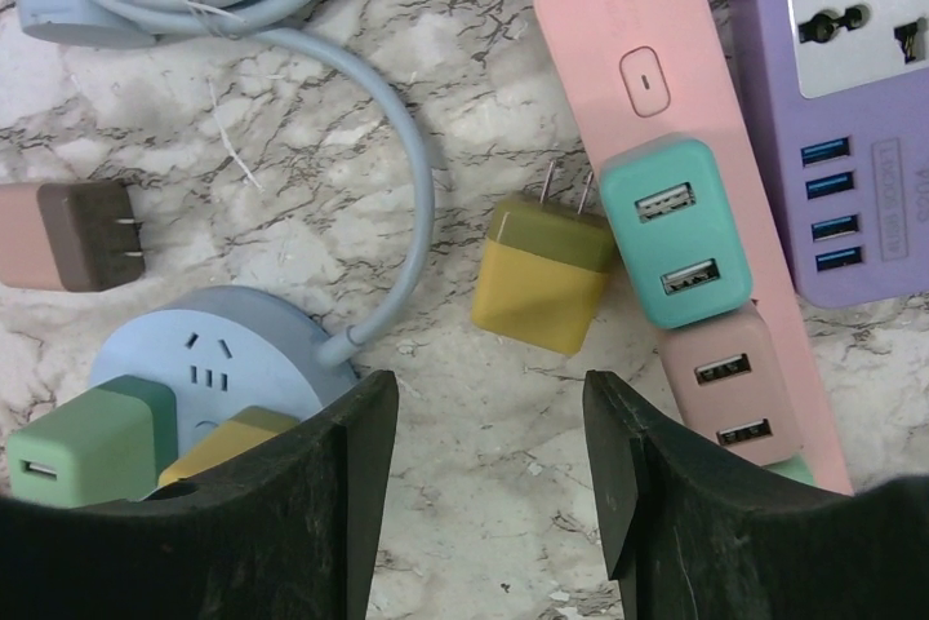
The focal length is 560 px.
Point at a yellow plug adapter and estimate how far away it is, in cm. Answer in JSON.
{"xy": [549, 246], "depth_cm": 17.7}
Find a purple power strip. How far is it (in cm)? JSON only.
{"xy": [869, 147], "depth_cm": 15.0}
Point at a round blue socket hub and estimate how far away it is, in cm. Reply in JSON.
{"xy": [226, 345], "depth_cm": 20.5}
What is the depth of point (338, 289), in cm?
22.2
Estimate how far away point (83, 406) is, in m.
0.192
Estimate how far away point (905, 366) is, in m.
0.197
